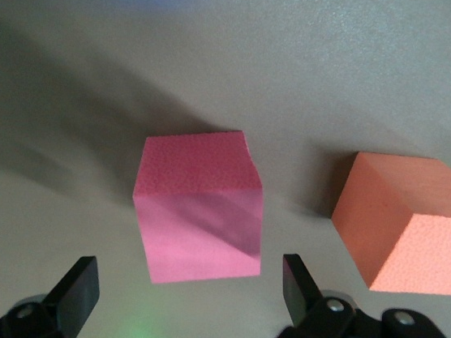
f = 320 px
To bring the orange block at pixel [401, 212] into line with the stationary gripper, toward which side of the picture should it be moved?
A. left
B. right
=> A
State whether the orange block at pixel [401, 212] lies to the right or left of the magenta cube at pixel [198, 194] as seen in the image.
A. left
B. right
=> B
